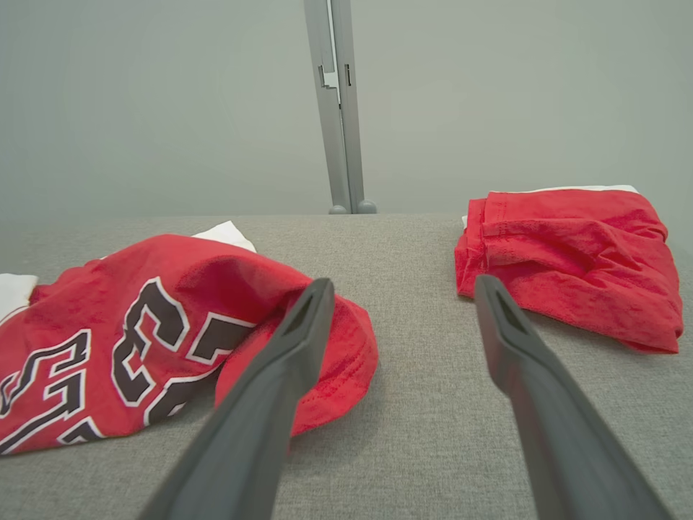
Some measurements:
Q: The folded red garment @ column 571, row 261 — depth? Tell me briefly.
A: It's about 24.1 cm away.
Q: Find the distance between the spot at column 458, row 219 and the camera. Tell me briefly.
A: About 41.3 cm from the camera.
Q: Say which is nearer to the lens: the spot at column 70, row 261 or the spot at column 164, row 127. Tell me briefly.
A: The nearer one is the spot at column 70, row 261.
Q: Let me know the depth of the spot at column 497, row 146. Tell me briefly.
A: Close to 64.6 cm.
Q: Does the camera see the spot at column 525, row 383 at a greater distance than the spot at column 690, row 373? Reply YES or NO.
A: NO
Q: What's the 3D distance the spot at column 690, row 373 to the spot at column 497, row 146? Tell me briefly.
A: My estimate is 53.4 cm.
